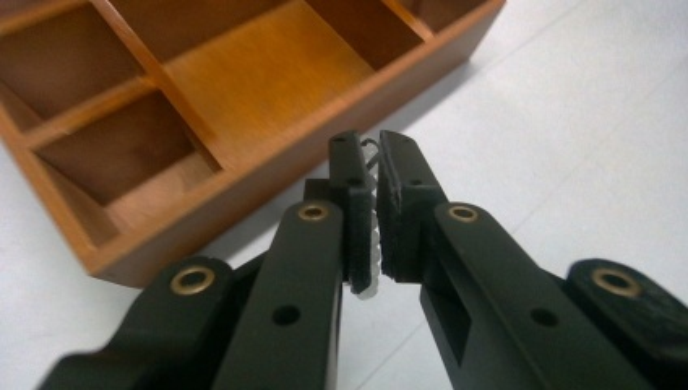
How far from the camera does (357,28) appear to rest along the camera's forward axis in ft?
0.752

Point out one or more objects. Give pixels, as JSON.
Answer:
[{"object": "chain", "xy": [374, 262]}]

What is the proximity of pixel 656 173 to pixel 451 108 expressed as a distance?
15.1cm

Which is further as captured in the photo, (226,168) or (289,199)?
(289,199)

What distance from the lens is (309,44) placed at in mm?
243

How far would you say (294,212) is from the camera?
0.081 m

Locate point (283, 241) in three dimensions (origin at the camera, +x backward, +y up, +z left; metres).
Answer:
(-0.071, -0.009, 0.012)

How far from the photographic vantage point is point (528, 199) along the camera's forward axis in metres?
0.221

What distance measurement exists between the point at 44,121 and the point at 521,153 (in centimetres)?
29.1

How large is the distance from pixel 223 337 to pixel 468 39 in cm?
22.3

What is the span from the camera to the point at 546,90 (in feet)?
0.846

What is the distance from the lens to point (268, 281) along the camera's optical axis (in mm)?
61

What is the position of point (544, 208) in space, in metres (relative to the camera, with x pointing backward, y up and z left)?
(-0.221, -0.008, -0.126)

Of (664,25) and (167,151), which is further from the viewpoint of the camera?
(664,25)

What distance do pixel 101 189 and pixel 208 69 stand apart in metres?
0.097

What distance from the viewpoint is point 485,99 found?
0.247 m

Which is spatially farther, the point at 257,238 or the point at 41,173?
the point at 257,238

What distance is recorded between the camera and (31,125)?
0.549 ft
